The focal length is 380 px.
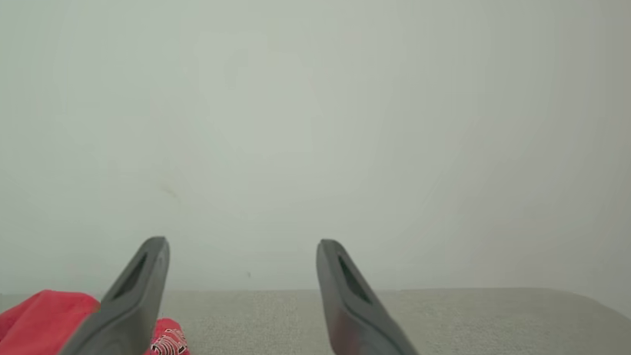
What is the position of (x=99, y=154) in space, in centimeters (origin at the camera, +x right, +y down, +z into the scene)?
(-39.5, -4.3, 63.7)

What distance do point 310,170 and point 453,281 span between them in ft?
1.066

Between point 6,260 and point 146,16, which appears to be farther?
point 6,260

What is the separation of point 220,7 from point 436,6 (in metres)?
0.329

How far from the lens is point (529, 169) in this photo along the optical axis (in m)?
0.674

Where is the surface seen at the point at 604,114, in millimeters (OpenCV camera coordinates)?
(437, -95, 657)

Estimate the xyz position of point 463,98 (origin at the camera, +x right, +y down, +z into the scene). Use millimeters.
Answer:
(224, -121, 643)

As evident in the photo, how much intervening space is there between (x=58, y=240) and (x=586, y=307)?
2.739 ft

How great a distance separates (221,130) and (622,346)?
562mm

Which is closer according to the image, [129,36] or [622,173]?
[129,36]

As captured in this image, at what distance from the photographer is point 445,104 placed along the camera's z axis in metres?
0.644

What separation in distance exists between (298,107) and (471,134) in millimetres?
279

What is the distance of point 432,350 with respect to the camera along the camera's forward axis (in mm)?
349

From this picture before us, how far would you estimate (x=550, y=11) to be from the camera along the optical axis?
62.0 centimetres

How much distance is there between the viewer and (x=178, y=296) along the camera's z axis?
43.5 cm

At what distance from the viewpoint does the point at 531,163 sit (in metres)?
0.672

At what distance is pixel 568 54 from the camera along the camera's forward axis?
2.082 ft

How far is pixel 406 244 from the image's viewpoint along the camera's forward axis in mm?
701

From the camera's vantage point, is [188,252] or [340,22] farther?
[188,252]

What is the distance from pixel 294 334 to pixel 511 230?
48.8cm

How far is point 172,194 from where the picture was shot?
66.1cm
